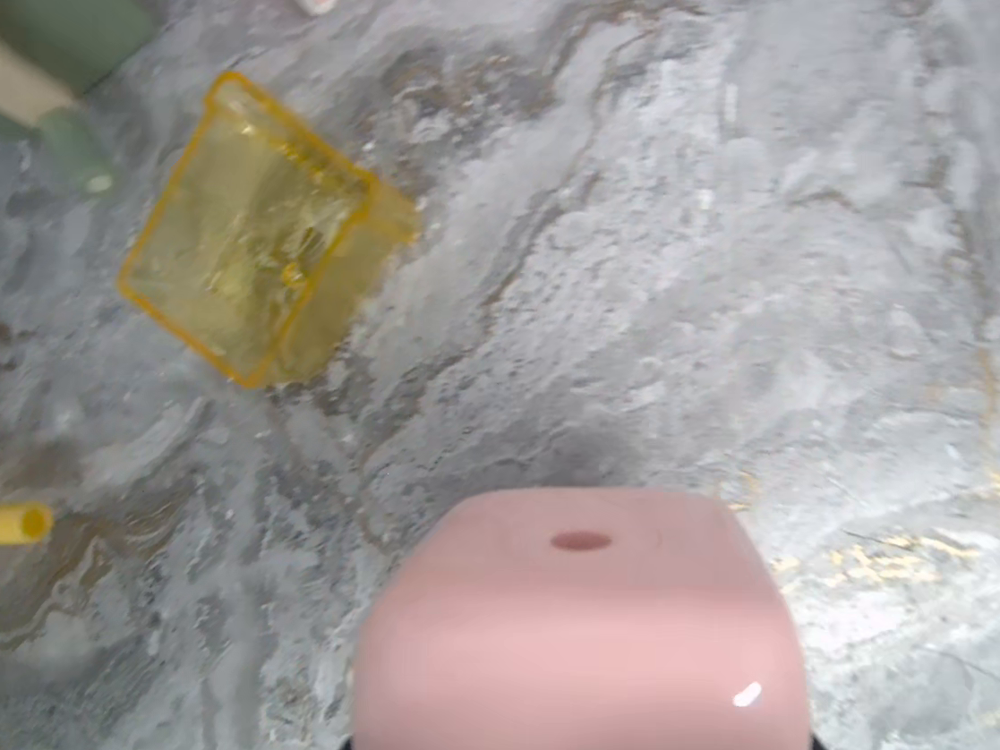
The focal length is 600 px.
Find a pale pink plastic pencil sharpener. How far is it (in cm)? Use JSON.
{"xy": [584, 742], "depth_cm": 6.3}
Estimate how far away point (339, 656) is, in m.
0.182
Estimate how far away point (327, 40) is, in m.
0.174
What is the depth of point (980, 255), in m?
0.166
